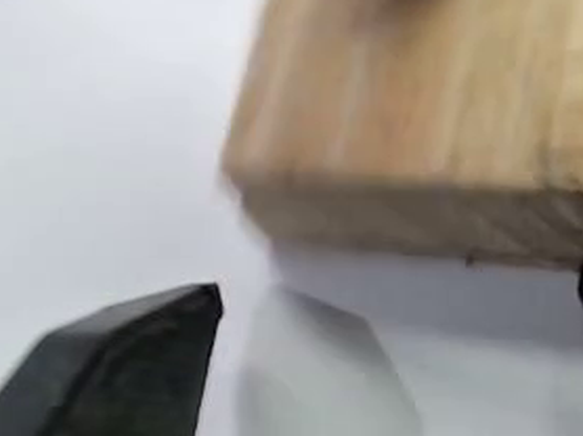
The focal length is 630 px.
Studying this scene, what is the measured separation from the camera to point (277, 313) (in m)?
0.12

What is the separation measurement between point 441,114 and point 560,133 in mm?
16

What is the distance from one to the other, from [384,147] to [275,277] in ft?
0.14

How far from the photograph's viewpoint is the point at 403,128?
0.281 ft

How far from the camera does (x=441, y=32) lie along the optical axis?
0.284ft

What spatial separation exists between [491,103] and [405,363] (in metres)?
0.05

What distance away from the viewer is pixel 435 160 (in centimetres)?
8.1

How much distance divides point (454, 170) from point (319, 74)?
0.03 metres

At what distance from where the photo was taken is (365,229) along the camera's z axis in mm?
105

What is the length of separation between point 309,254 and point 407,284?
2.0 centimetres

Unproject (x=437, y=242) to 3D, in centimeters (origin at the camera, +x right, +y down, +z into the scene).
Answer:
(2.4, 0.4, 10.2)

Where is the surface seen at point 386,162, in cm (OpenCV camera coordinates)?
(1.3, -0.7, 8.6)

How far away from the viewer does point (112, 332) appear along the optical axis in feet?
0.23

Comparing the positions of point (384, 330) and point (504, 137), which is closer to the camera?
point (504, 137)

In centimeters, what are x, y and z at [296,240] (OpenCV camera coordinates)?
(0.1, 0.4, 11.9)

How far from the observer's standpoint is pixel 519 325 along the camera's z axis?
100 millimetres

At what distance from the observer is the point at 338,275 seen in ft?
0.38

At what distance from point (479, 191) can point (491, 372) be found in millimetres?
36

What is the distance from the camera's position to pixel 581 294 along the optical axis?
8.6 cm
